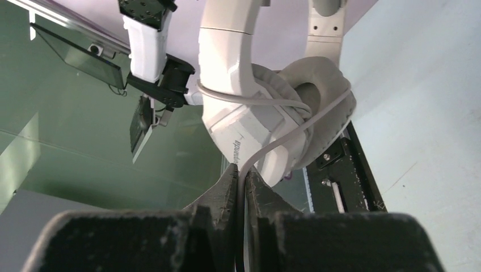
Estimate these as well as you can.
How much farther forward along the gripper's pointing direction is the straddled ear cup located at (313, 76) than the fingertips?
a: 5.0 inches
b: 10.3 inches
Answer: a
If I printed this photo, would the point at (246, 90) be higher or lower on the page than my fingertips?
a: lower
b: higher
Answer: b
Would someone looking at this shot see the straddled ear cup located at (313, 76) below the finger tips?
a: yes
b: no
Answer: b
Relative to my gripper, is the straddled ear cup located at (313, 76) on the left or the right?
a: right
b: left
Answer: a
